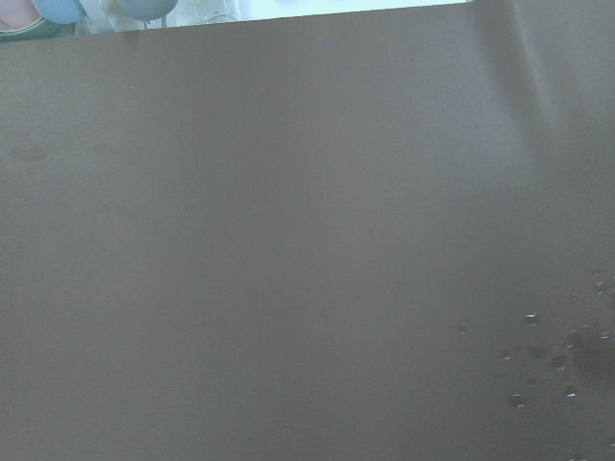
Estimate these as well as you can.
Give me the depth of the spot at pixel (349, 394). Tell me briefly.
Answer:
Its depth is about 428 mm.
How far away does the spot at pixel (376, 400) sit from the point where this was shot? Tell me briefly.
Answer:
About 427 mm.
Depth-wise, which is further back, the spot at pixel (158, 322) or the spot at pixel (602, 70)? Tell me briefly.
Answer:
The farther one is the spot at pixel (602, 70).
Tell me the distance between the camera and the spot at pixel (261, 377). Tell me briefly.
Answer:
About 431 mm from the camera.
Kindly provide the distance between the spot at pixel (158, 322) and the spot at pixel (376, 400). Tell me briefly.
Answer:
Roughly 226 mm in a straight line.
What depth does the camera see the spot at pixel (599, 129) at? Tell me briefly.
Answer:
The camera is 500 mm from the spot at pixel (599, 129).
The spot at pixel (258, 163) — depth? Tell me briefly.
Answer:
485 mm or so.
